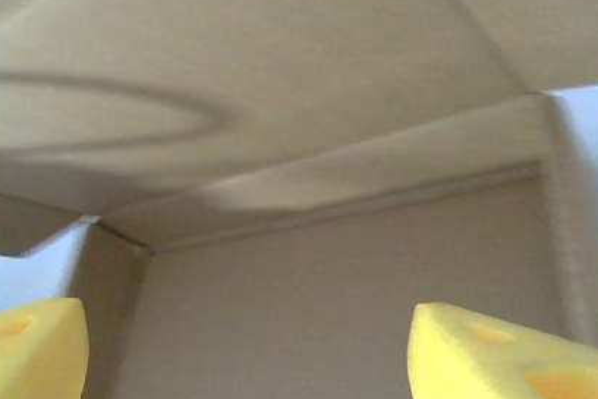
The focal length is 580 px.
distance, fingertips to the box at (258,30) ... 10.5 cm
